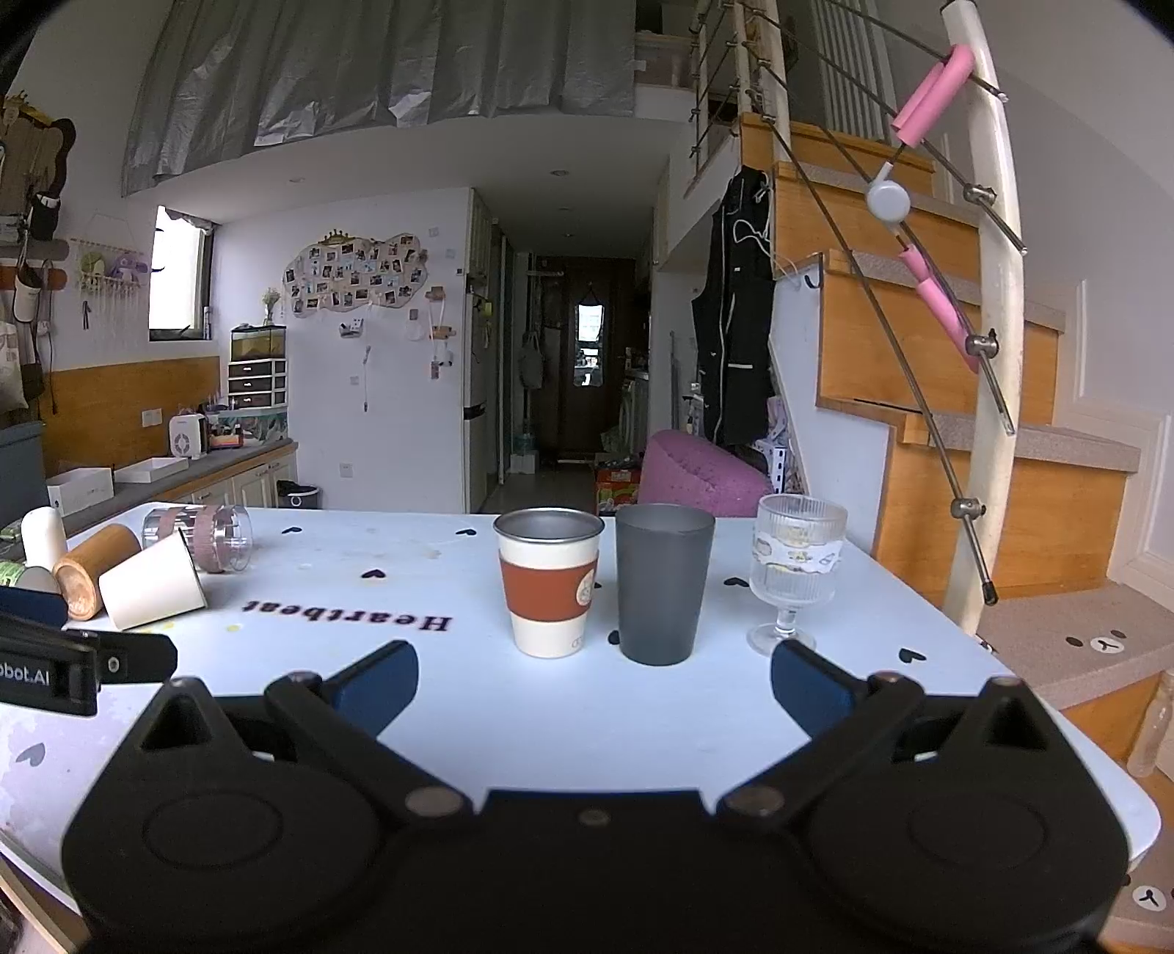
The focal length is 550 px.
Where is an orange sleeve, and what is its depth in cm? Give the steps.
Pixel: (547, 580)
Edges: (504, 590), (591, 591)
Size in the image = √((591 − 504)² + (591 − 590)²) = 87 px
True size ≈ 6.6 cm
Depth = focal length × true size ÷ size in the image = 550 × 6.6 ÷ 87 = 41.7 cm
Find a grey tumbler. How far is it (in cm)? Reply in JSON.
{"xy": [662, 584], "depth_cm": 39.1}
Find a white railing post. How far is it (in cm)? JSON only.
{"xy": [997, 293], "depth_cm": 41.8}
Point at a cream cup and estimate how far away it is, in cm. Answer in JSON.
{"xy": [152, 591], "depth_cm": 37.7}
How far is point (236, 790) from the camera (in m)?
0.048
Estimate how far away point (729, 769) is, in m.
0.295
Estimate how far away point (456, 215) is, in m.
2.693
